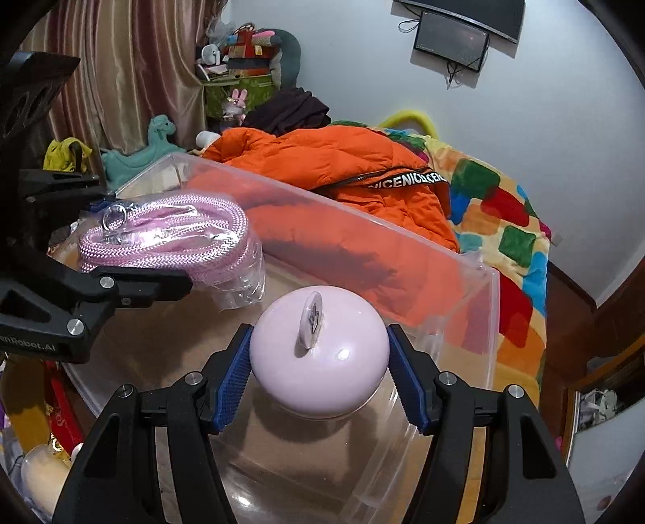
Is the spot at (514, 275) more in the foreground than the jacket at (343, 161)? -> No.
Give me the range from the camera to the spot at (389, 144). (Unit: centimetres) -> Measured from the camera, the spot at (389, 144) is 29.6 centimetres away.
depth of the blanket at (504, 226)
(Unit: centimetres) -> The estimated depth of the blanket at (504, 226) from the camera is 49.6 centimetres.
